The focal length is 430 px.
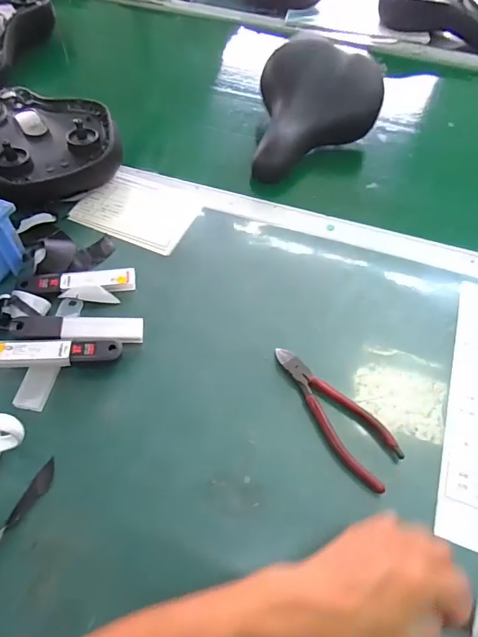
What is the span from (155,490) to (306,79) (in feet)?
1.97

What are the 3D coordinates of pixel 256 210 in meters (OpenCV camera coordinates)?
(0.023, -0.145, 0.573)

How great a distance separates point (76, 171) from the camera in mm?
555

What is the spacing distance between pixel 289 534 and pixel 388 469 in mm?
107

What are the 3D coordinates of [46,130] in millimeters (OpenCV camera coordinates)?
(-264, -258, 590)

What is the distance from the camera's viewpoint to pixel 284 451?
1.297 feet

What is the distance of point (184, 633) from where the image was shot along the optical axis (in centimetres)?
25.1

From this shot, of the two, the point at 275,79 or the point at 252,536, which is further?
the point at 275,79

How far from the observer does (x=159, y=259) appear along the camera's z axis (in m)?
0.52

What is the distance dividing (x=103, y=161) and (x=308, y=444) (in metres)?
0.44

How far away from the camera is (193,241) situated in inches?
21.34

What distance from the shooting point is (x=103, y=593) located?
34.1 centimetres

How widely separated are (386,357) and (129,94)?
900mm

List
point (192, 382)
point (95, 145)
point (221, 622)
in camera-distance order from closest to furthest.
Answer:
point (221, 622) → point (192, 382) → point (95, 145)

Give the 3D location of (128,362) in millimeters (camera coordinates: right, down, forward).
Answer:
(-112, 45, 435)

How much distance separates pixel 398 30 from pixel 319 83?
0.44m

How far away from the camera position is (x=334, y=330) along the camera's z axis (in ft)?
1.55

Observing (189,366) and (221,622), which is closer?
(221,622)

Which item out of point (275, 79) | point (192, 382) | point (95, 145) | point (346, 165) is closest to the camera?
point (192, 382)

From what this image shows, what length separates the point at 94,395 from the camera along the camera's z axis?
0.42 metres

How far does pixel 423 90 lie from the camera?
3.489 feet

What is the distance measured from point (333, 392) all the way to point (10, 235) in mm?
383

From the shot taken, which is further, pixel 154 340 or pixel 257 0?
pixel 257 0
